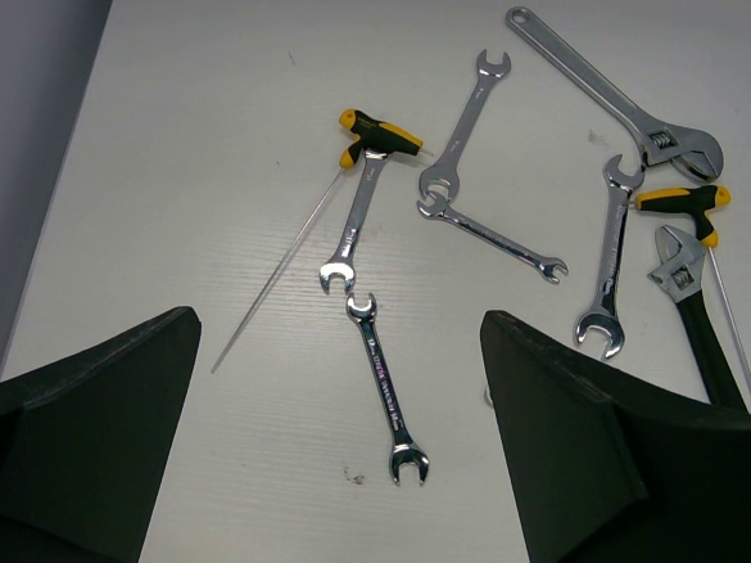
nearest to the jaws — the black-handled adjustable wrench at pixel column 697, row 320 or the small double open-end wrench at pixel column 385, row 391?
The small double open-end wrench
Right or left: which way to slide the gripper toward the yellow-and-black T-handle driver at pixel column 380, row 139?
Right
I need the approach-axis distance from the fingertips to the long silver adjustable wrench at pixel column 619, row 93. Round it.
Approximately 33 centimetres
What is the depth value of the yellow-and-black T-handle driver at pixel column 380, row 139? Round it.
Approximately 43 centimetres
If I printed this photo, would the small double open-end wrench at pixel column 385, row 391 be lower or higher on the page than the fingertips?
Lower
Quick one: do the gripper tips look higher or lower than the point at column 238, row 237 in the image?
Lower
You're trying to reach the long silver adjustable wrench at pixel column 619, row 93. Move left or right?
Right
